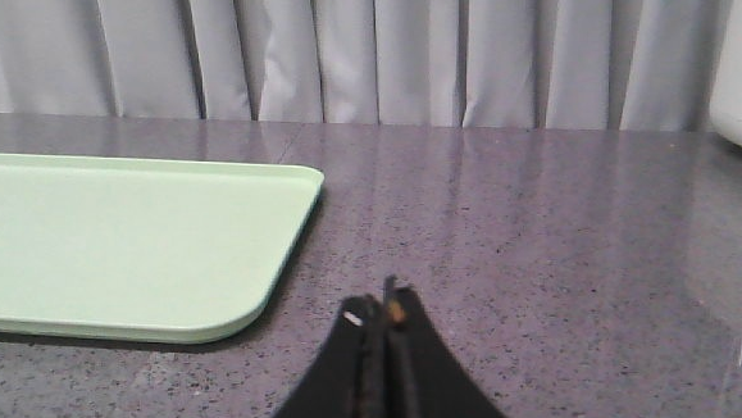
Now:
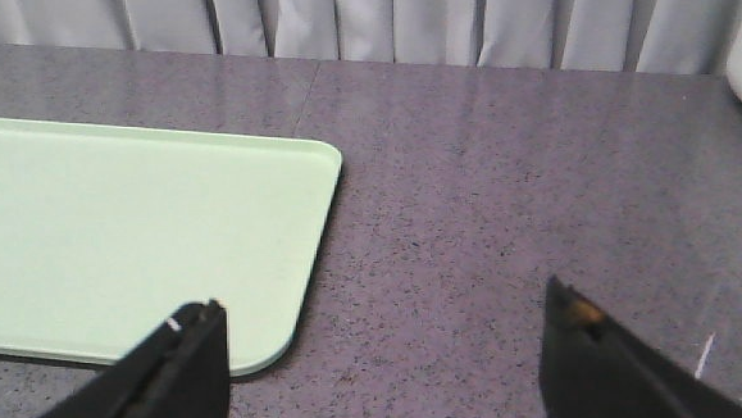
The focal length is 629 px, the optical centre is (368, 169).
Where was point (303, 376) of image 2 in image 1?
[274, 346]
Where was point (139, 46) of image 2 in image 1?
[121, 113]
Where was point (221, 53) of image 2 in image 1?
[204, 117]
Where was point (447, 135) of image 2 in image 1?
[434, 170]
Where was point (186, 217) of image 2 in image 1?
[153, 223]
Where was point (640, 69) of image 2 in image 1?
[624, 127]
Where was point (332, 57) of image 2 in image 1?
[317, 120]
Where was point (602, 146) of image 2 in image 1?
[594, 178]
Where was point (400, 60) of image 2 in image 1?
[384, 122]
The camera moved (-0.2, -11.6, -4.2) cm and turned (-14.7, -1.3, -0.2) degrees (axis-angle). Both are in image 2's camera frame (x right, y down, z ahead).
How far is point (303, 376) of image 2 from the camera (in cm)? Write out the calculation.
In image 1: (274, 346)
Lens distortion: small
Without the rotation = (274, 346) rotated by (14.7, 1.3, 0.2) degrees = (292, 180)
Disparity in y = 180 - 376 = -196 px
Pixels from centre = 180 - 169 = 11 px
Depth = (focal length * move down - pixels from centre * move ahead) / disparity = (629 * (-11.6) - 11 * (-4.2)) / (-196) = (-7296.4 - (-46.2)) / (-196) = -7250.2 / (-196) = 37.0 cm
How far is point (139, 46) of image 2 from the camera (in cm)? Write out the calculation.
In image 1: (121, 113)
Lens distortion: small
Without the rotation = (121, 113) rotated by (14.7, 1.3, 0.2) degrees = (124, -57)
Disparity in y = -57 - 46 = -103 px
Pixels from centre = -57 - 169 = -226 px
Depth = (focal length * move down - pixels from centre * move ahead) / disparity = (629 * (-11.6) - (-226) * (-4.2)) / (-103) = (-7296.4 - 949.2) / (-103) = -8245.6 / (-103) = 80.1 cm
